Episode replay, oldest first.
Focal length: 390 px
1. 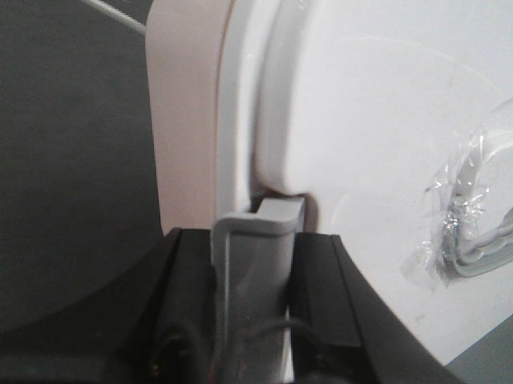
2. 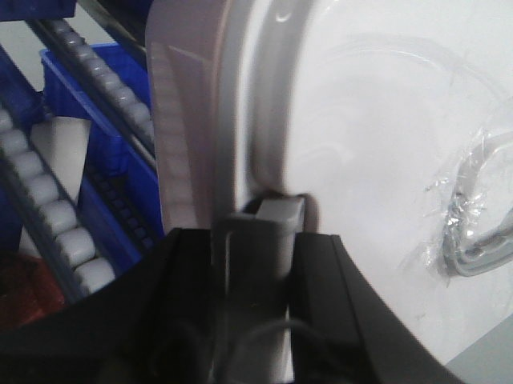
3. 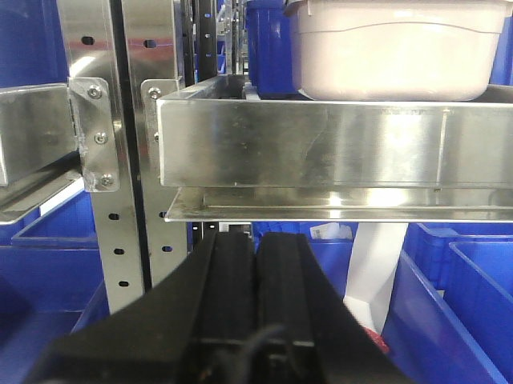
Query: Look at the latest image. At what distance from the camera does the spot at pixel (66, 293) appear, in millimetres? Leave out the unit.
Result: 1242
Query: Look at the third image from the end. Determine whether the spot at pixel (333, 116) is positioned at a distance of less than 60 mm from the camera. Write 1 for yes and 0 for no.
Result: 0
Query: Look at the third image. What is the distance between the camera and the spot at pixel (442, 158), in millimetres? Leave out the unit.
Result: 301
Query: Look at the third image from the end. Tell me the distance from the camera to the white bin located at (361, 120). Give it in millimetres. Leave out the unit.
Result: 130
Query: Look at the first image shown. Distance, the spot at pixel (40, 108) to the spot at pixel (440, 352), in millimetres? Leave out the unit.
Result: 528
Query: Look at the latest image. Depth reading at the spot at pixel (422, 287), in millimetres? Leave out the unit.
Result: 873
